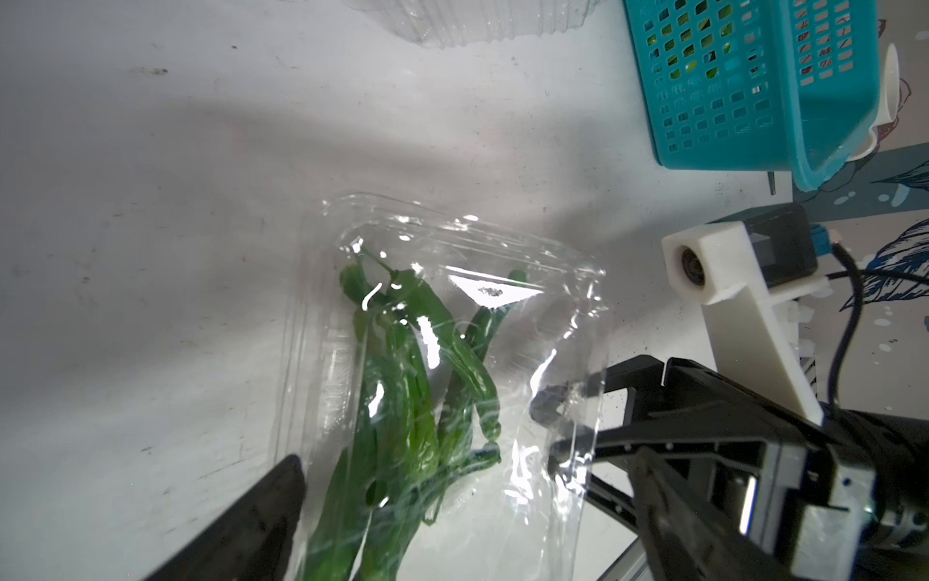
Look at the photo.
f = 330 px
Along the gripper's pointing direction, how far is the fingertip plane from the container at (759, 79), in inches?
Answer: 7.4 inches
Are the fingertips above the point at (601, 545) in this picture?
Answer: yes
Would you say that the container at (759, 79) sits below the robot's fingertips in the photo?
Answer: no
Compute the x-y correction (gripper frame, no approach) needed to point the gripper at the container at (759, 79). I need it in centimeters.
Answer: 19.8 centimeters to the right / 10.5 centimeters up
